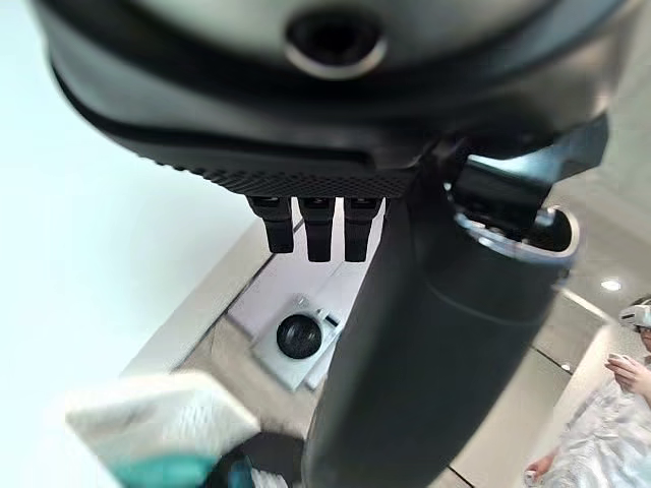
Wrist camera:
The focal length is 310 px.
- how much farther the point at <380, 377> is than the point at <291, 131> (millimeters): 28
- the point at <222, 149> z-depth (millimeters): 58
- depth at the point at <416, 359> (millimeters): 75
